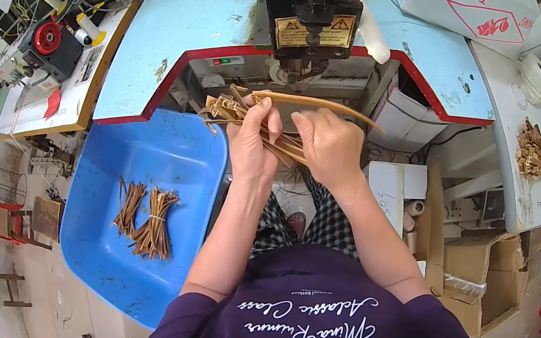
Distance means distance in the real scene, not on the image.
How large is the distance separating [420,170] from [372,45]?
0.835m

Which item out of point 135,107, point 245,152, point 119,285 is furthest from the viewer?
point 119,285

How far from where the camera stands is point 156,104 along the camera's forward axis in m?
0.471

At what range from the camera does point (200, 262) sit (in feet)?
1.094

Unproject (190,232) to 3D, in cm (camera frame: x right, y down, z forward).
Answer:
(-24.1, 19.5, 67.0)

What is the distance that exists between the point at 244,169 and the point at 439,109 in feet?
1.394

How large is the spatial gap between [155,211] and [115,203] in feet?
0.669

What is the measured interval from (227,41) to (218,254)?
17.07 inches

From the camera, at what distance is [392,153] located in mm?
1035

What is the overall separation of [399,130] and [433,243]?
46.4cm

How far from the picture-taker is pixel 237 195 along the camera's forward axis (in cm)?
30.4

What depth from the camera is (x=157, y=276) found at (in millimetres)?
635

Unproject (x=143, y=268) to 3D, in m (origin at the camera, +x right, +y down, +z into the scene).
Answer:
(-0.417, 0.332, 0.644)

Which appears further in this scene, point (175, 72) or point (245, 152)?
point (175, 72)

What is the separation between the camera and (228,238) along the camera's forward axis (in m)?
0.315

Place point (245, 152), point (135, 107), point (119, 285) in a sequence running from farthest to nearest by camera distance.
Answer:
point (119, 285) > point (135, 107) > point (245, 152)

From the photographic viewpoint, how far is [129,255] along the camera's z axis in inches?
26.16

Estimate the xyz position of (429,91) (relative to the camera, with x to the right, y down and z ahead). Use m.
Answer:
(0.345, -0.163, 0.408)

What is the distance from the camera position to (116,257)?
0.645m

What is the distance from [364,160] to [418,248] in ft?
1.545

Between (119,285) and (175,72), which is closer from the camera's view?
(175,72)

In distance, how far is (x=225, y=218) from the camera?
1.045 ft
